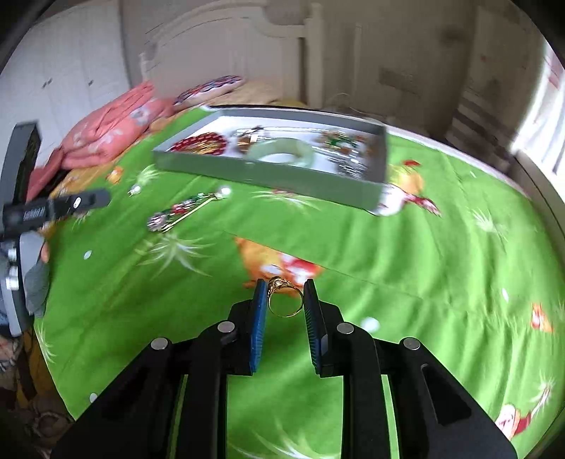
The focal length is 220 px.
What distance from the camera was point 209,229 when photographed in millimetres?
180

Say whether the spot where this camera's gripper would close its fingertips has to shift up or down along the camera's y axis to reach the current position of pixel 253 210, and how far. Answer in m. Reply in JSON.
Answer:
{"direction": "up", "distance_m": 0.057}

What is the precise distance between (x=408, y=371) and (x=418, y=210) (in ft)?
0.60

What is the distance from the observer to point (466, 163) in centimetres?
27.1

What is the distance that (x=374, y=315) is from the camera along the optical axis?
0.12 meters

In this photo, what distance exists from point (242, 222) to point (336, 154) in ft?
0.49

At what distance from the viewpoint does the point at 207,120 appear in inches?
12.81

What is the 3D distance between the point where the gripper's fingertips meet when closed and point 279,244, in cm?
4.8

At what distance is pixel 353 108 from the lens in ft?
2.85

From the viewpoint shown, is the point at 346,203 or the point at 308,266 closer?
the point at 308,266

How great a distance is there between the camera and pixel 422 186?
0.22m

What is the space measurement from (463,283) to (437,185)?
0.14 metres

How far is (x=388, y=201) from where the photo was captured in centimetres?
19.8

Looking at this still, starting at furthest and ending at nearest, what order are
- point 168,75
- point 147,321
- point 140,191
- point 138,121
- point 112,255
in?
point 168,75 → point 138,121 → point 140,191 → point 112,255 → point 147,321

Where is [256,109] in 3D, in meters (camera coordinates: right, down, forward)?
(-0.048, -0.211, 0.327)

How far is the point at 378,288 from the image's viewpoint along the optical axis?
0.446 feet

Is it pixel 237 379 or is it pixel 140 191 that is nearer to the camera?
pixel 237 379

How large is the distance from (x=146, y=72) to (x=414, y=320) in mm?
2140

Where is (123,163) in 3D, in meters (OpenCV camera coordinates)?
(-0.287, -0.124, 0.293)

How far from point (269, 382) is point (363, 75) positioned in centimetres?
109.9

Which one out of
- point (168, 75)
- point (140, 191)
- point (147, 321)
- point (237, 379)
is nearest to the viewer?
point (237, 379)

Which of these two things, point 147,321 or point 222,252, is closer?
point 147,321

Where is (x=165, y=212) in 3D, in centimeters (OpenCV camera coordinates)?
(-11.4, -2.0, 18.5)

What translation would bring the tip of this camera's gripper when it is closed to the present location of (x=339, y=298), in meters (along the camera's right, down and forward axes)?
(0.035, 0.006, 0.005)

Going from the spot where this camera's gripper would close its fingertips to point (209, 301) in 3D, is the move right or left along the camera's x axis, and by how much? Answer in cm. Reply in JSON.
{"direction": "left", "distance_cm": 5.2}

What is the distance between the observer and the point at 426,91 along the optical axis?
0.66 meters

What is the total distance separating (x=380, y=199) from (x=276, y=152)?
0.15m
